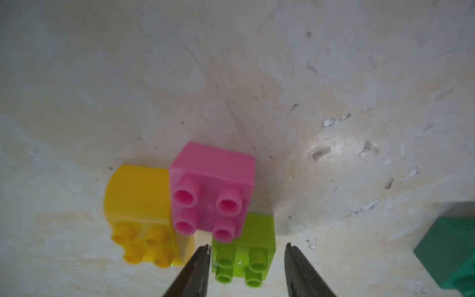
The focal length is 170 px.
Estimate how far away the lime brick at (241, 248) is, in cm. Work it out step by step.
True span ≈ 3.0 cm
Edge pixels: (212, 244), (274, 253)
Span in the image = √((274 - 212)² + (253 - 244)²) = 63 px
Distance = focal length × true span / span in the image = 170 × 3.0 / 63 = 8.1 cm
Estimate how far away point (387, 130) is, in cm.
6.3
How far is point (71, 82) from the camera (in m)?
0.062
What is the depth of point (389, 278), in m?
0.117
